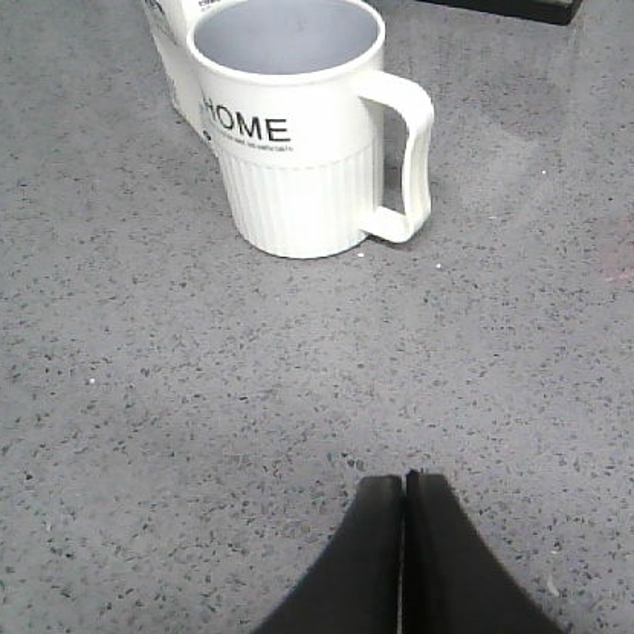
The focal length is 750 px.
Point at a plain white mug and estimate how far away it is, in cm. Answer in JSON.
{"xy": [295, 87], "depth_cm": 29.3}
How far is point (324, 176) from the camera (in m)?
0.328
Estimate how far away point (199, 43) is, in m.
0.323
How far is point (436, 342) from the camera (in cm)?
33.2
